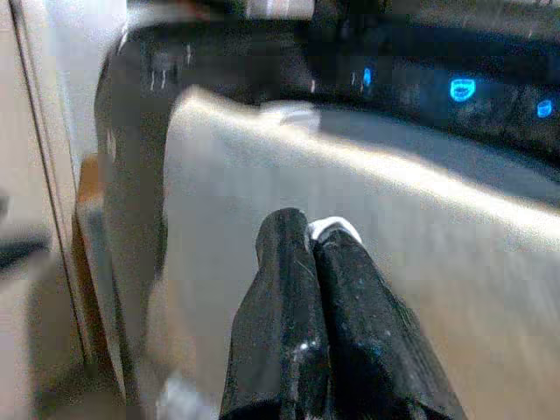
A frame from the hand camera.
Of the two, point (348,243) and point (201,194), the one nearest the camera is point (348,243).
The range from the camera to point (52,152) is 697 millimetres.
Between point (469,112) and point (367,320), the greater distance from the camera belongs to point (469,112).
Point (371,321) is at a depth of 60 millimetres.
distance from point (348,243) to point (48,72) is roughly 758 millimetres
Point (48,72) sits 643 millimetres from the camera.
